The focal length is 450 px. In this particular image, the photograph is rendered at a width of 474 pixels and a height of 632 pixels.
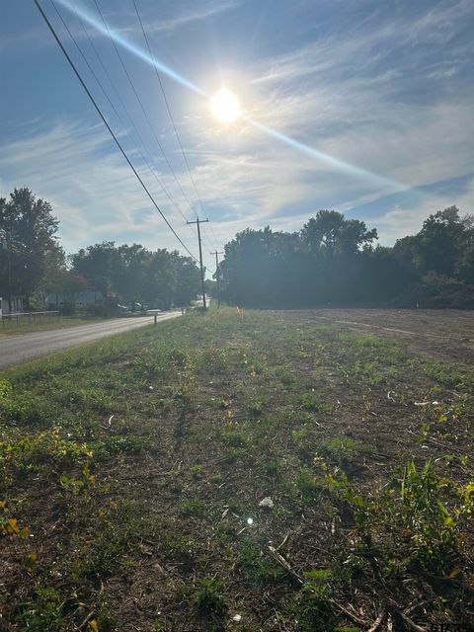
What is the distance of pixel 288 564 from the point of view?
353cm

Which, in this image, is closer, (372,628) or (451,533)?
(372,628)

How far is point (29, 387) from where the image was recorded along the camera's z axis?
10.4 m

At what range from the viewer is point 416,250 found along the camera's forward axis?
71062 mm

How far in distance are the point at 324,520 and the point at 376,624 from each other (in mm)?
1281

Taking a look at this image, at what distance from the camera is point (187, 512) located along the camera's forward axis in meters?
4.40

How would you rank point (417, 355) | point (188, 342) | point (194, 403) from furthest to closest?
point (188, 342), point (417, 355), point (194, 403)

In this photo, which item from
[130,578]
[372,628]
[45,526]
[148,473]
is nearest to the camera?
[372,628]

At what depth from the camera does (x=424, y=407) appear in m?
7.85

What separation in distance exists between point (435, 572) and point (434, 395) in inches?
227

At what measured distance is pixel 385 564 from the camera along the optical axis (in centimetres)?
341

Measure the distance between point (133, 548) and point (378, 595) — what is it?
6.38 ft

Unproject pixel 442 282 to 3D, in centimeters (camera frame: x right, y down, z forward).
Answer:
(2424, -390, 5350)

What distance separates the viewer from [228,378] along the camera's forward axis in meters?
11.3

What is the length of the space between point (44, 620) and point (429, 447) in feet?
15.5

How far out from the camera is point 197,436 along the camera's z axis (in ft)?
21.8

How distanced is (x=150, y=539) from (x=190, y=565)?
1.69 ft

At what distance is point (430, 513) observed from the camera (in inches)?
154

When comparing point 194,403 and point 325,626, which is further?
point 194,403

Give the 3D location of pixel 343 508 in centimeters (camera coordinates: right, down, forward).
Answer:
(101, 183, 434)

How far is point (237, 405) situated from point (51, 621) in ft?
18.9

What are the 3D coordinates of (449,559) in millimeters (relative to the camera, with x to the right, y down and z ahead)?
(1601, 1831, 3418)

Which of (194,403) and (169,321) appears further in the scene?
(169,321)
